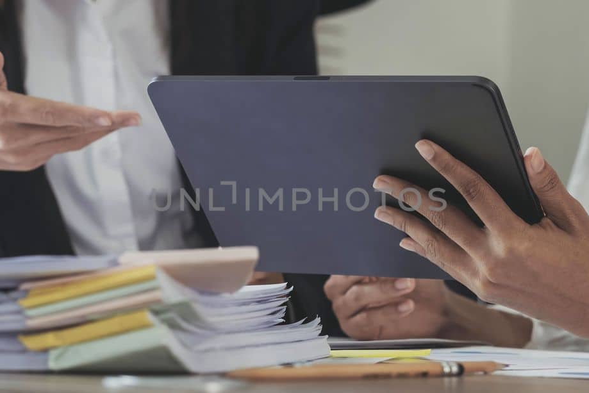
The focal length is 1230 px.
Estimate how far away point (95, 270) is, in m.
0.64
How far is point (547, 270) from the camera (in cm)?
82.6
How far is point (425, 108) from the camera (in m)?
0.78
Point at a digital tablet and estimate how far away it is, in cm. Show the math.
Position in the image: (332, 162)
Edge pixels: (178, 156), (522, 162)
Apparent size = √((522 − 178)² + (162 − 156)²) = 344 px
Actual size ≈ 23.5 cm
Depth = focal length × actual size / apparent size = 1230 × 23.5 / 344 = 84.0 cm
